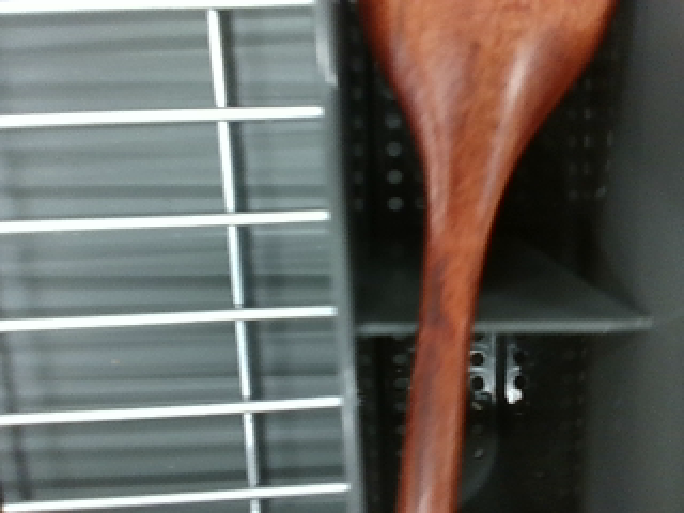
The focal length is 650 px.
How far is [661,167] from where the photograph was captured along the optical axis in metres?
0.103

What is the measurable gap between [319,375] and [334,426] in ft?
0.065

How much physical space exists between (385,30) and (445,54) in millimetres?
10

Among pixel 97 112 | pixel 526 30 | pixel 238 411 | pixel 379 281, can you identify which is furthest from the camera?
pixel 238 411

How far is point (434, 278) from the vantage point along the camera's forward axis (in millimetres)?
98

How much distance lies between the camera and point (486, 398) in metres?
0.206

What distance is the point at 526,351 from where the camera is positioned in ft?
0.649

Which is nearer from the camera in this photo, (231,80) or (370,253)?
(370,253)

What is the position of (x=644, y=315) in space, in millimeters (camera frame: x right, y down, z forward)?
(48, 10, 107)

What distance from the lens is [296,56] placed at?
0.196 metres

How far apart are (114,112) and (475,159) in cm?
13.0

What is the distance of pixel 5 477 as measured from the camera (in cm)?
23.0

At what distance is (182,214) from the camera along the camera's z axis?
8.27 inches

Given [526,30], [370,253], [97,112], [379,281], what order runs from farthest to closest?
1. [97,112]
2. [370,253]
3. [379,281]
4. [526,30]

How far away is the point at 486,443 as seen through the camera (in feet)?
0.691

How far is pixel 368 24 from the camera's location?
0.323 feet

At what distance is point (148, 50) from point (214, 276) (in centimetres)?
7.3

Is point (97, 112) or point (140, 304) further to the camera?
point (140, 304)

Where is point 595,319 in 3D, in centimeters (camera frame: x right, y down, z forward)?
(3.9, 1.0, 10.6)

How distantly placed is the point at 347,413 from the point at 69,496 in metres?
0.176

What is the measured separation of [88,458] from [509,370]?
14.7 cm

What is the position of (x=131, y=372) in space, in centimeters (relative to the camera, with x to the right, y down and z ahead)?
(-7.5, 4.0, 22.2)

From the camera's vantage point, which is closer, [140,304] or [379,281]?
[379,281]
